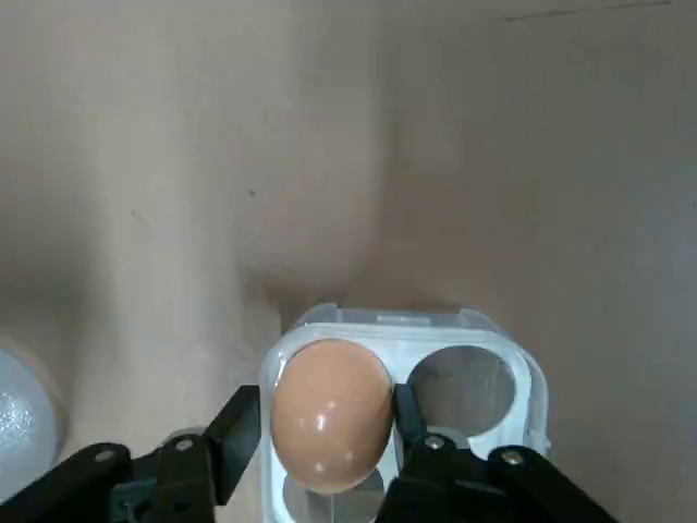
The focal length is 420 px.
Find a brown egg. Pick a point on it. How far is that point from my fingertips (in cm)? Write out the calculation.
Where the fingertips would meet: at (328, 404), depth ≈ 15.6 cm
Brown egg: at (332, 398), depth ≈ 12.6 cm
Forward = object depth - fingertip depth = 12.6 - 15.6 = -3.0 cm
Right of the fingertips ≈ 0.3 cm
Down from the fingertips ≈ -1.2 cm
Total distance = √(forward² + right² + down²) = √((-3.0)² + 0.3² + (-1.2)²) = 3.2 cm
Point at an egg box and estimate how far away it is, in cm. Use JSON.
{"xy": [459, 356], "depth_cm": 17.0}
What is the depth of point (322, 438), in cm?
12.3
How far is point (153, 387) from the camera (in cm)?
19.5
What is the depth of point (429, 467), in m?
0.10
